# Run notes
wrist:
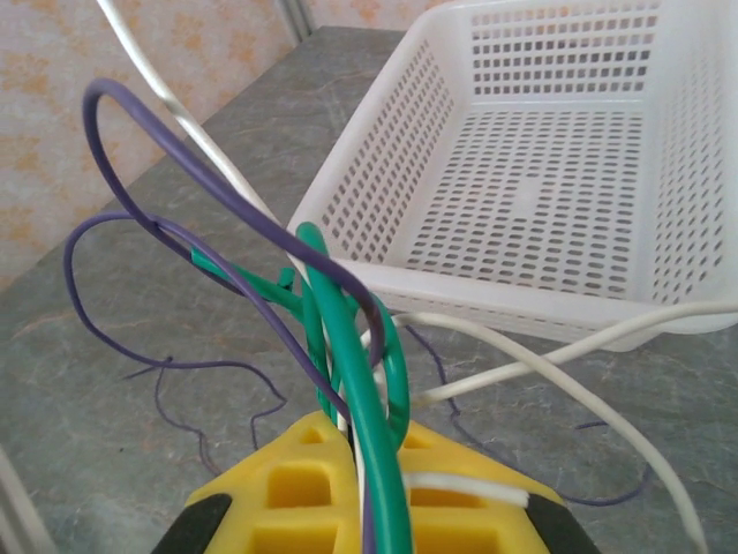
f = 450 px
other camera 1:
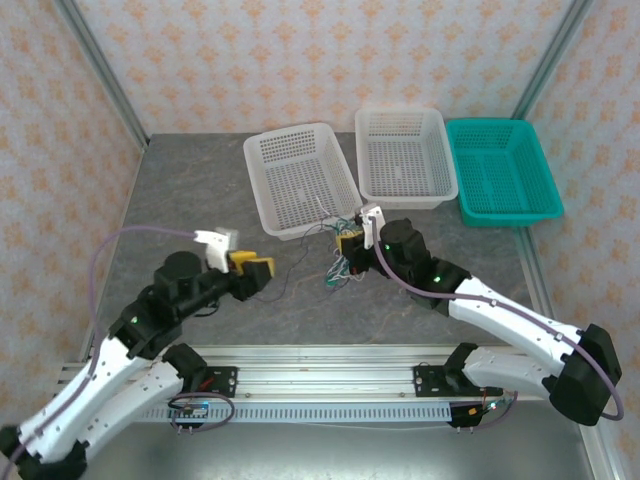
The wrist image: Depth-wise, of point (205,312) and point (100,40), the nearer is point (205,312).
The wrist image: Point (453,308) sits 30.8 centimetres from the camera.
